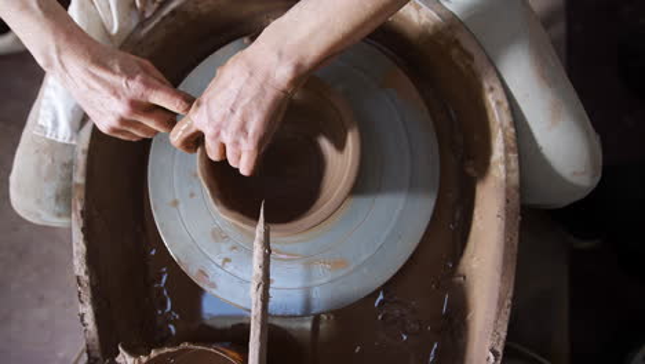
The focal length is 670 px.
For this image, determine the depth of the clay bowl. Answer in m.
~0.713 m

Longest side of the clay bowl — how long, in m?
~0.165 m

